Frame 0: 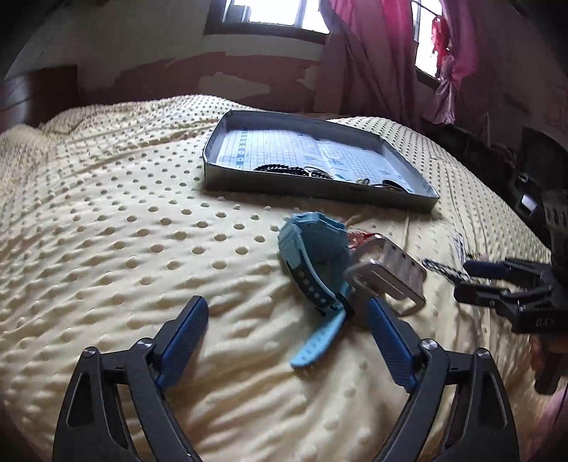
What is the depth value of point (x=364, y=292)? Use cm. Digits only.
13.8
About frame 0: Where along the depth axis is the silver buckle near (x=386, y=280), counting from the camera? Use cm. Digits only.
12.2
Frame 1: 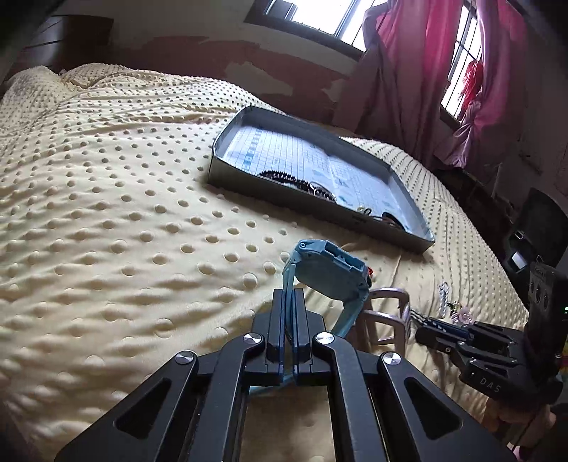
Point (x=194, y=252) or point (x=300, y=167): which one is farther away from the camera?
point (x=300, y=167)
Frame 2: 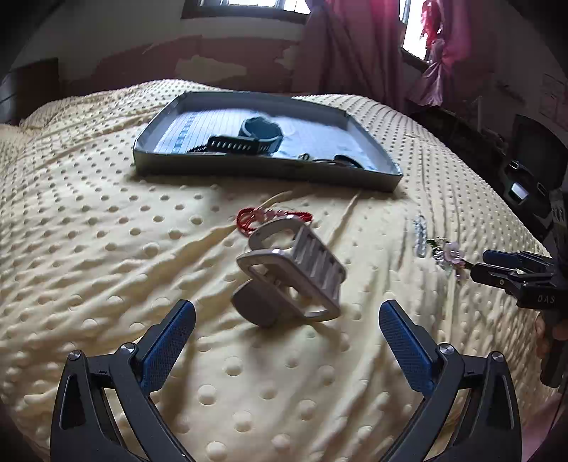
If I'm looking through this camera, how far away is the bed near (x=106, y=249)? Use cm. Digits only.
11.2
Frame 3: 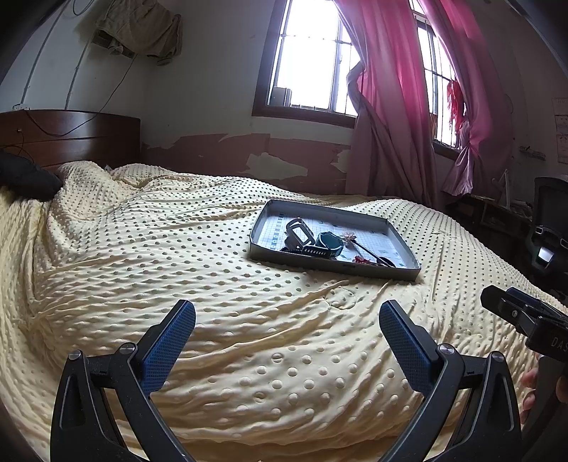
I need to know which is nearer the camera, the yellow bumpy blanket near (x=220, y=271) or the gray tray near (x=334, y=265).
yellow bumpy blanket
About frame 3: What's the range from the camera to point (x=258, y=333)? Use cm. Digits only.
22.3
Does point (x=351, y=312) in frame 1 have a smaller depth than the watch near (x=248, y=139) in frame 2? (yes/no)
Yes
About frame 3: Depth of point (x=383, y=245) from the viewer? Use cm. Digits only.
51.1
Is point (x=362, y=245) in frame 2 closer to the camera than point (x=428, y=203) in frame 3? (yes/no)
Yes
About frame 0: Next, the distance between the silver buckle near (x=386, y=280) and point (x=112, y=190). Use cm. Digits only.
26.7
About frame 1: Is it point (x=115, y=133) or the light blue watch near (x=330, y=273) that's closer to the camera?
light blue watch near (x=330, y=273)
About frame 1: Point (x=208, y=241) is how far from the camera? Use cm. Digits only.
15.1
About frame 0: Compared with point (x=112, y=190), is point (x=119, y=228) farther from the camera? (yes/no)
No
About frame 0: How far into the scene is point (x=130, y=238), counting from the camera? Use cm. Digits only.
13.2
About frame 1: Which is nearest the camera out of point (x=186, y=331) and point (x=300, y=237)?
point (x=186, y=331)
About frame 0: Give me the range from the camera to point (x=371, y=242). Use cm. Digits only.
13.8
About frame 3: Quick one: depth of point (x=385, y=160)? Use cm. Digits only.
116.3
